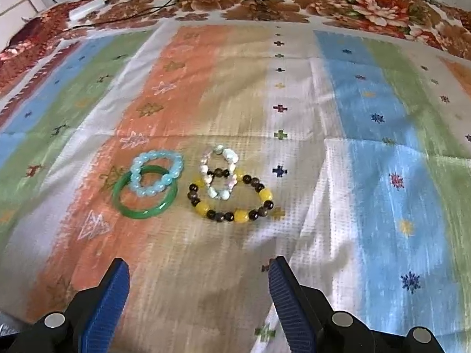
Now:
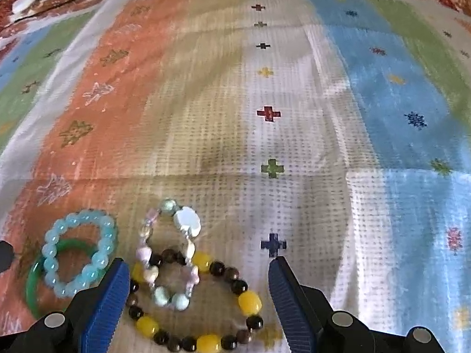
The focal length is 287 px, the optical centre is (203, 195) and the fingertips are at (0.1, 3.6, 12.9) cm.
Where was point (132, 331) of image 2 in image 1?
[191, 214]
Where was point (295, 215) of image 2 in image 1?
[293, 158]
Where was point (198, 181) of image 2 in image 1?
[236, 138]
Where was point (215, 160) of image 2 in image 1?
[246, 129]
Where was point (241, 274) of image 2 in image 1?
[260, 181]
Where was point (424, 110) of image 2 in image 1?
[385, 113]
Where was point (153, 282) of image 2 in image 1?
[209, 183]
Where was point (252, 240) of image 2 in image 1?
[267, 167]
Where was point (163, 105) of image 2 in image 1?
[213, 98]
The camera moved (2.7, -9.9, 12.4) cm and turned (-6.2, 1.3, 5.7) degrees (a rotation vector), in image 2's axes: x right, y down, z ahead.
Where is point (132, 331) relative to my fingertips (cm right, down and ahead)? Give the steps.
Match in image 1: (191, 214)
Lens distortion: too large to triangulate
Depth ≈ 16.3 cm
Right of the camera ≈ -4.5 cm
Down from the camera ≈ 8.6 cm
Offset = (right, down, depth) − fingertips = (-4.5, 8.6, 16.3) − (0.1, 3.6, 12.9) = (-4.6, 5.0, 3.4) cm
Between the fingers? no
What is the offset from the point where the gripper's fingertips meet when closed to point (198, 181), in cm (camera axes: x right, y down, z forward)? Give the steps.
Match in image 1: (236, 138)
Lens distortion: small
Corrected for the turn = (236, 138) rotated by (6.2, -1.3, -5.7) degrees = (223, 102)
Parallax in y = 102 − 181 = -79 px
Pixels from centre = 102 − 195 = -93 px
Depth = (focal length × move down − pixels from centre × move ahead) / parallax = (287 × (-9.9) − (-93) × 12.4) / (-79) = (-2841.3 − (-1153.2)) / (-79) = -1688.1 / (-79) = 21.4 cm
Right of the camera = (x − centre x) × depth / focal length = (198 − 203) × 21.4 / 287 = -0.4 cm
Down from the camera = (y − centre y) × depth / focal length = (181 − 195) × 21.4 / 287 = -1.0 cm
Offset = (right, down, depth) − fingertips = (-0.4, -1.0, 21.4) − (0.1, 3.6, 12.9) = (-0.5, -4.6, 8.5) cm
Between the fingers? no
